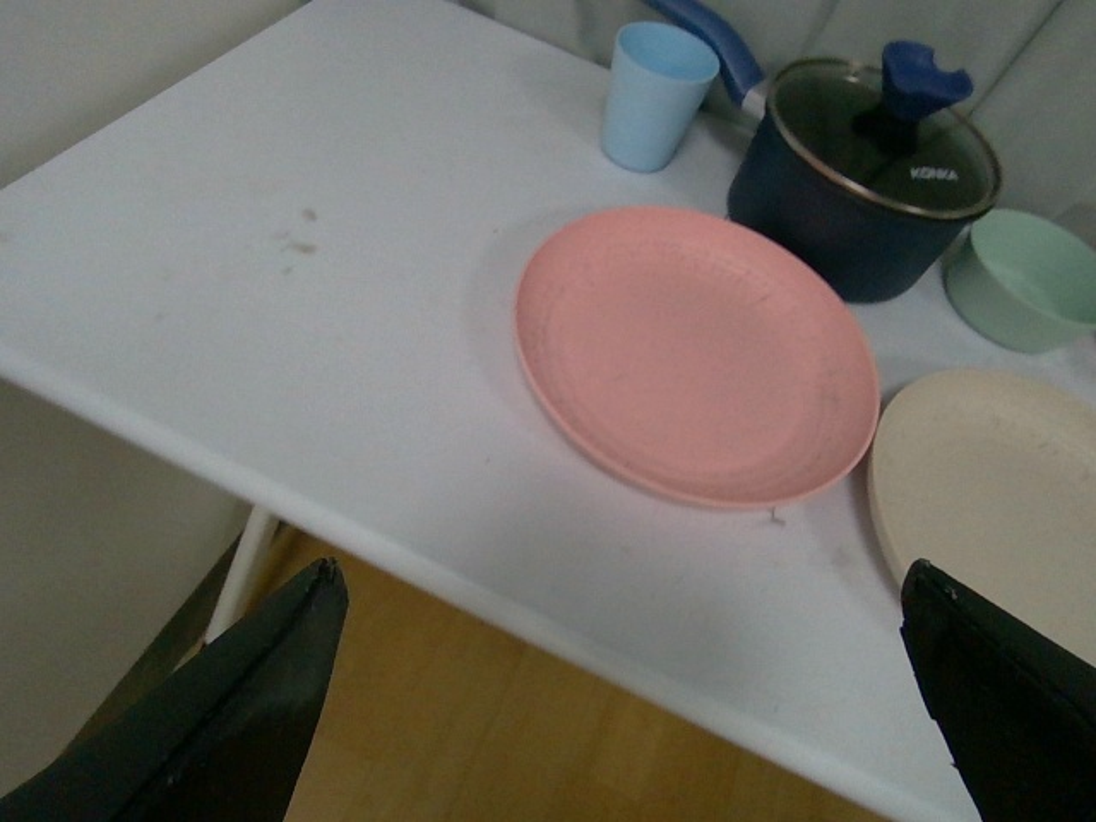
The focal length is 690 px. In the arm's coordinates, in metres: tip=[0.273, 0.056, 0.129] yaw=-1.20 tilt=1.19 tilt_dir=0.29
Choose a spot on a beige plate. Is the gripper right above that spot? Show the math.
Beige plate: at (983, 454)
Where the gripper would land: (446, 805)
Gap right in the picture ≈ 0.316 m
Gap up in the picture ≈ 0.204 m
Picture right, in the arm's axes = (cos(yaw), sin(yaw)) = (cos(-1.20), sin(-1.20)) = (0.362, -0.932)
Picture up, in the arm's axes = (-sin(yaw), cos(yaw)) = (0.932, 0.362)
Move = gap right · picture right + gap up · picture up = 0.316 · (0.362, -0.932) + 0.204 · (0.932, 0.362) = (0.305, -0.221) m
Target = tip + move = (0.273, 0.056) + (0.305, -0.221) = (0.578, -0.165) m
Length of the move = √(0.305² + (-0.221)²) = 0.377 m
Lined up (within 0.02 m)? 0.377 ≥ 0.02, so no
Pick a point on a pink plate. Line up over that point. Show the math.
Pink plate: at (690, 355)
Where the gripper would land: (446, 805)
Gap right in the picture ≈ 0.126 m
Gap up in the picture ≈ 0.252 m
Picture right, in the arm's axes = (cos(yaw), sin(yaw)) = (cos(-1.20), sin(-1.20)) = (0.362, -0.932)
Picture up, in the arm's axes = (-sin(yaw), cos(yaw)) = (0.932, 0.362)
Move = gap right · picture right + gap up · picture up = 0.126 · (0.362, -0.932) + 0.252 · (0.932, 0.362) = (0.280, -0.026) m
Target = tip + move = (0.273, 0.056) + (0.280, -0.026) = (0.553, 0.030) m
Length of the move = √(0.280² + (-0.026)²) = 0.281 m
Lined up before the move (within 0.02 m)? 0.281 ≥ 0.02, so no
